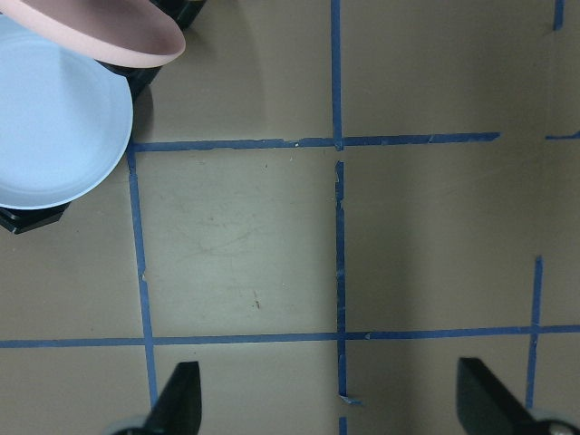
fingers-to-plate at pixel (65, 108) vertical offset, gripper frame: Up: 14 cm.
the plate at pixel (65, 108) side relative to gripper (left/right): Left.
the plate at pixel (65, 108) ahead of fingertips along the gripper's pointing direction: 31 cm.
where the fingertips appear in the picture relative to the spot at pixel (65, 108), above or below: Below.
